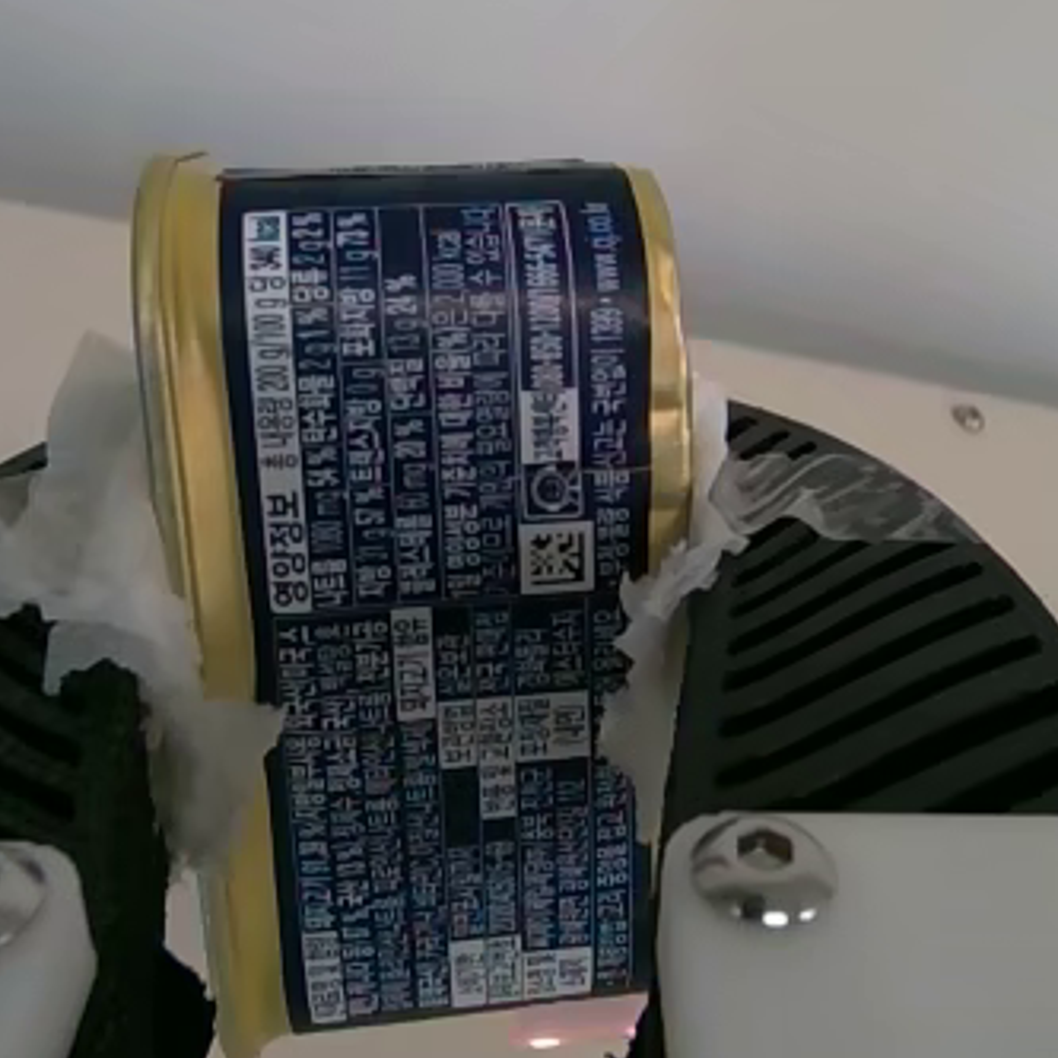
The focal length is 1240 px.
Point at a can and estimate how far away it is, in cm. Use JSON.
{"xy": [417, 370], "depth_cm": 10.5}
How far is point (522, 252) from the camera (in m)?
0.10
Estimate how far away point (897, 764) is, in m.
0.08
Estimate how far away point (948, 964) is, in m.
0.07
